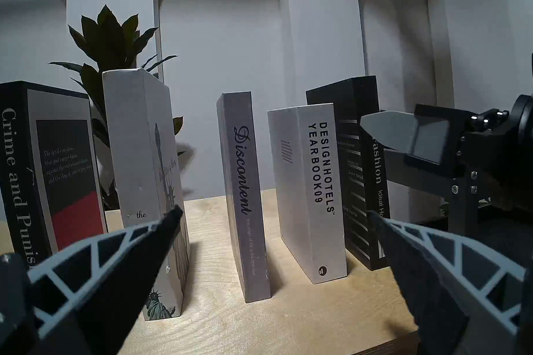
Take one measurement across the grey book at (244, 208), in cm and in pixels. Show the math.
Real size ≈ 23.9 cm
Opposite edges: (233, 92), (254, 301)
Size in the image = √((254 − 233)² + (301 − 92)²) = 210 px
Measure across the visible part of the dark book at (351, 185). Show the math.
Real size ≈ 25.2 cm
Opposite edges: (340, 81), (360, 261)
Size in the image = √((360 − 340)² + (261 − 81)²) = 181 px
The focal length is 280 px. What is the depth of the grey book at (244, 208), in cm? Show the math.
Depth = focal length × real size ÷ size in the image = 280 × 23.9 ÷ 210 = 31.9 cm
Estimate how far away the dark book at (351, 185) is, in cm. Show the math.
Depth = focal length × real size ÷ size in the image = 280 × 25.2 ÷ 181 = 39.0 cm
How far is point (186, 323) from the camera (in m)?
0.283
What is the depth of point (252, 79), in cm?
185.3
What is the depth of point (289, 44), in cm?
176.9
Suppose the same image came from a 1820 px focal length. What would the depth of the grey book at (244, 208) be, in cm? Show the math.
Depth = focal length × real size ÷ size in the image = 1820 × 23.9 ÷ 210 = 207.1 cm
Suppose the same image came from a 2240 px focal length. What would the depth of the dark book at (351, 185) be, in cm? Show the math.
Depth = focal length × real size ÷ size in the image = 2240 × 25.2 ÷ 181 = 311.9 cm
